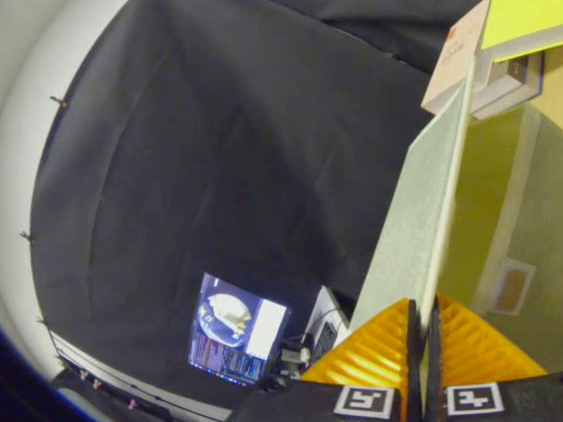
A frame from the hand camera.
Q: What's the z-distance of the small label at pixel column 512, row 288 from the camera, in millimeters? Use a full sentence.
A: The distance from the camera to the small label at pixel column 512, row 288 is 155 mm.
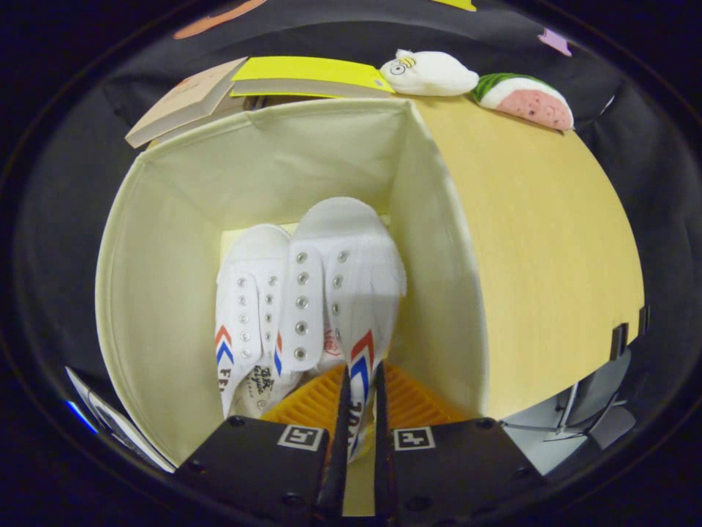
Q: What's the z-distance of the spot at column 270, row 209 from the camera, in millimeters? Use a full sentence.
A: The distance from the camera to the spot at column 270, row 209 is 201 mm.
